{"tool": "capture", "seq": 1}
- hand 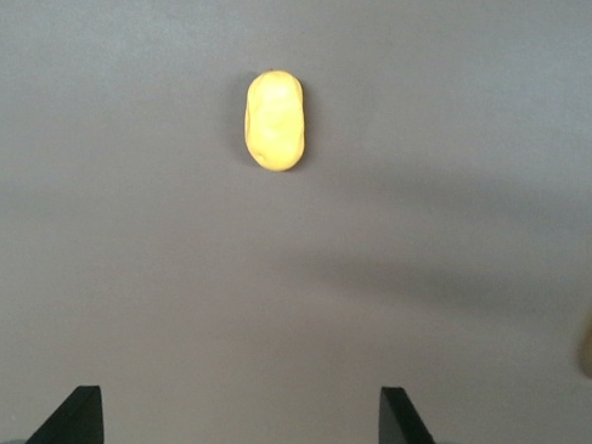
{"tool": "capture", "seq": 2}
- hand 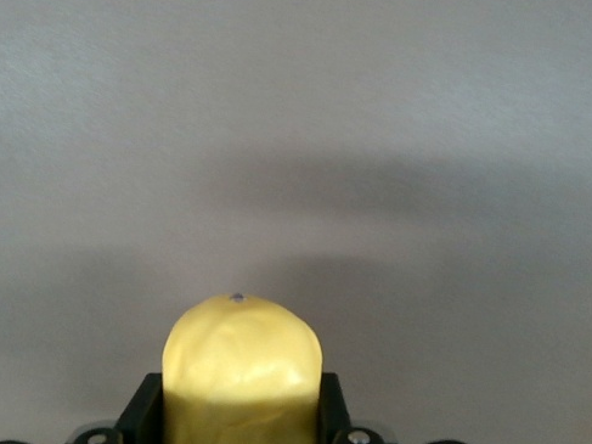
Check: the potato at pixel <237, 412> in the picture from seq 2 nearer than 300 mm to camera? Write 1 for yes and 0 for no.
1
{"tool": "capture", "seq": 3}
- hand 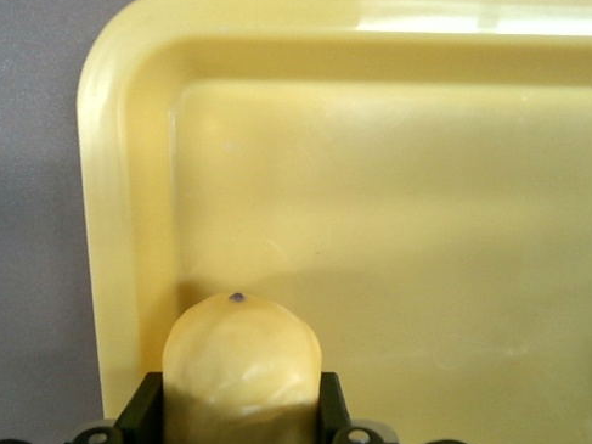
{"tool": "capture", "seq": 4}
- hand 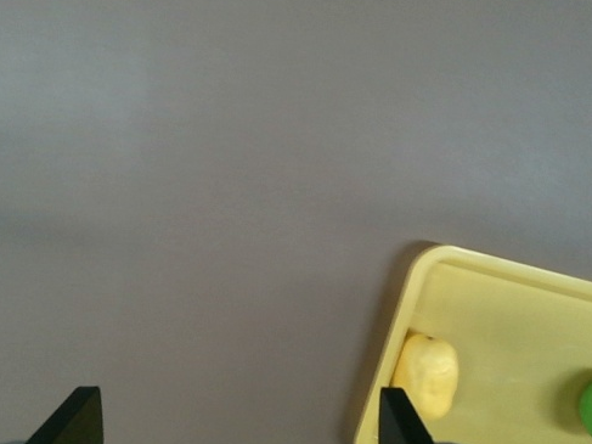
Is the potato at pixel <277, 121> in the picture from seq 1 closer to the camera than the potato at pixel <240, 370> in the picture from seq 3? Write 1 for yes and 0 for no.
0
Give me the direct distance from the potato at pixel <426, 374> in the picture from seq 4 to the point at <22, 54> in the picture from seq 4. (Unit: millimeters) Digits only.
515
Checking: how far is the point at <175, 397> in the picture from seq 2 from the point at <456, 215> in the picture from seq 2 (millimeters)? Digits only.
183
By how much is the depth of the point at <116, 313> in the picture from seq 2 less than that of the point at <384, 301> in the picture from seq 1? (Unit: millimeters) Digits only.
280
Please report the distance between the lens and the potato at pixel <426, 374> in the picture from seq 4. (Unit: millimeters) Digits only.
480
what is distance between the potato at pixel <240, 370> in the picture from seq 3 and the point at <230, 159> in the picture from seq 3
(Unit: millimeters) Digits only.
83
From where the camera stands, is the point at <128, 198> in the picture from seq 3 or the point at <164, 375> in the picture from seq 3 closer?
point at <164, 375> in the picture from seq 3
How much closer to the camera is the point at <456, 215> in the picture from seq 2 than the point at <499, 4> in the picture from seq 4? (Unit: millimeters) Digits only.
213
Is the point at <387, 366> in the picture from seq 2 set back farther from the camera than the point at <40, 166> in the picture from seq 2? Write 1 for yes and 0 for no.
1
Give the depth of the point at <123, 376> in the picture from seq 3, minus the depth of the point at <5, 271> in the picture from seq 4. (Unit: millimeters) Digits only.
-309
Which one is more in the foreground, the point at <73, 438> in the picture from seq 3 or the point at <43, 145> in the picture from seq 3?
point at <73, 438> in the picture from seq 3
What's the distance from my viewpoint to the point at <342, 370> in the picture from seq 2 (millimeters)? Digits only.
264
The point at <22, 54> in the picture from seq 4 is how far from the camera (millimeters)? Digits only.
454
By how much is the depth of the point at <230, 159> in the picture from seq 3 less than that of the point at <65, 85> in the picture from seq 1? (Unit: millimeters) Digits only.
288
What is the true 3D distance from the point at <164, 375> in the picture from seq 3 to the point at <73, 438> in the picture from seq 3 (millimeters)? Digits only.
32
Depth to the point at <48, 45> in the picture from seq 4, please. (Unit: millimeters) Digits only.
455
